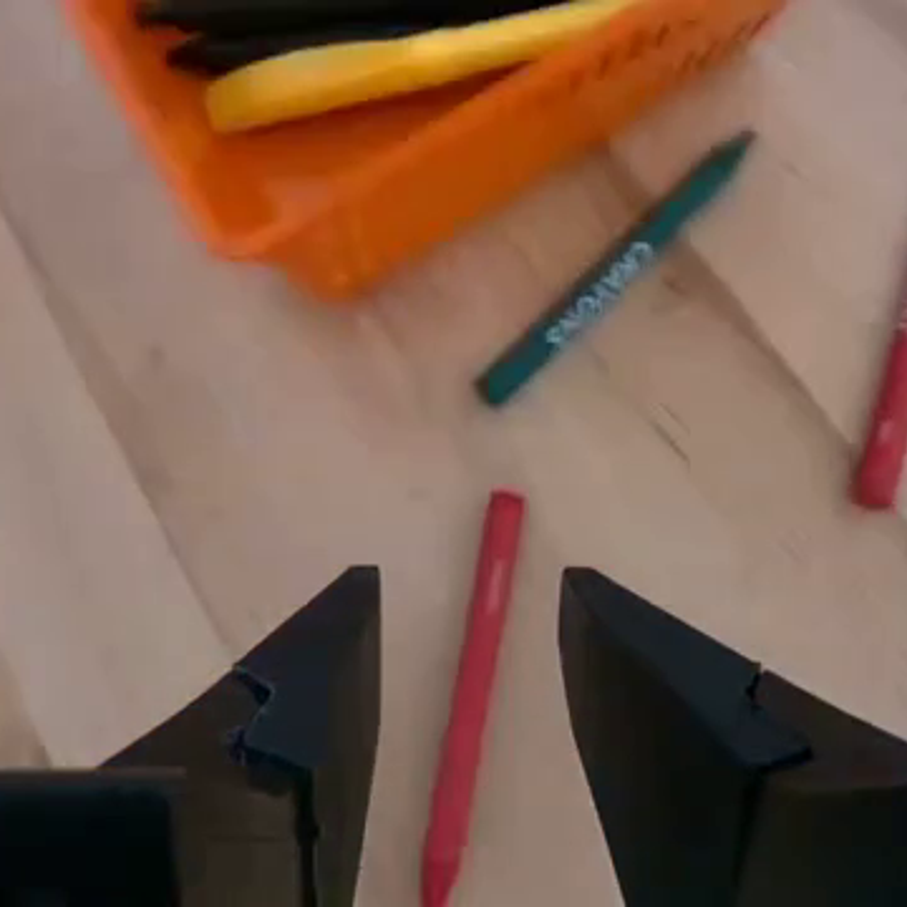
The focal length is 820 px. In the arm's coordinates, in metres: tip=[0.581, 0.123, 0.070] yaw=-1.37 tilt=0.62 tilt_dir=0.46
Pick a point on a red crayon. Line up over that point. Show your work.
Red crayon: pixel (469, 661)
Spot straight below the gripper: (507, 619)
Gap right in the picture ≈ -0.008 m
Gap up in the picture ≈ -0.009 m
Picture right, in the arm's axes = (cos(yaw), sin(yaw)) = (cos(-1.37), sin(-1.37)) = (0.199, -0.980)
Picture up, in the arm's axes = (-sin(yaw), cos(yaw)) = (0.980, 0.199)
Move = gap right * picture right + gap up * picture up = -0.008 * (0.199, -0.980) + (-0.009) * (0.980, 0.199) = (-0.010, 0.006) m
Goal = tip + move = (0.581, 0.123) + (-0.010, 0.006) = (0.571, 0.129) m
Distance to move = sqrt((-0.010)^2 + 0.006^2) = 0.012 m
Lined up before moving (within 0.02 m)? 0.012 < 0.02, so yes
